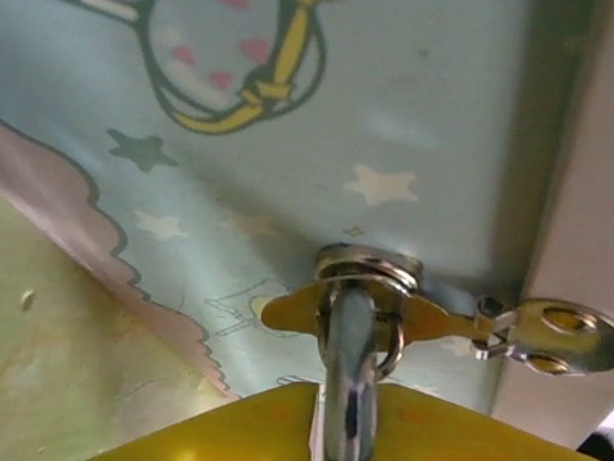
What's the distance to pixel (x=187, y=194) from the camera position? 6.9 cm
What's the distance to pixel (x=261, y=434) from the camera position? 7.4 cm
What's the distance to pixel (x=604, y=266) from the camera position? 6.3 cm
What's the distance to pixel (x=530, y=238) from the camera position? 6.5 cm
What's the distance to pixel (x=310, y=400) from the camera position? 8.3 cm
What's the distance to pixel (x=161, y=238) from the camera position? 7.9 cm
